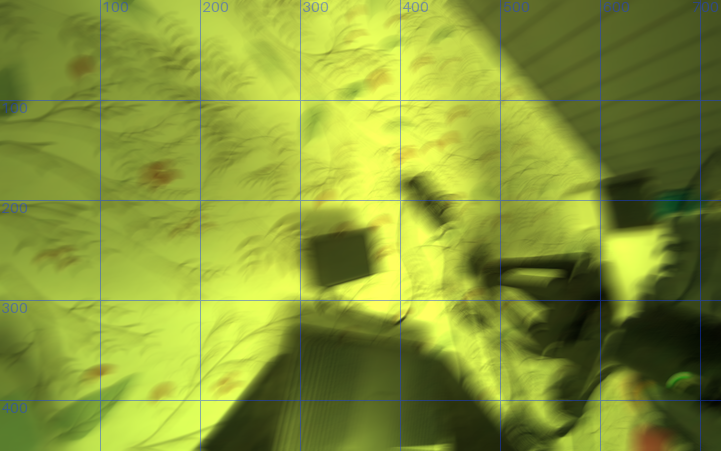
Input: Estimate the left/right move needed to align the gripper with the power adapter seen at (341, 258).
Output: left by 12 mm
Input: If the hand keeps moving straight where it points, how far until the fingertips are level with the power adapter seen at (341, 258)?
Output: 92 mm
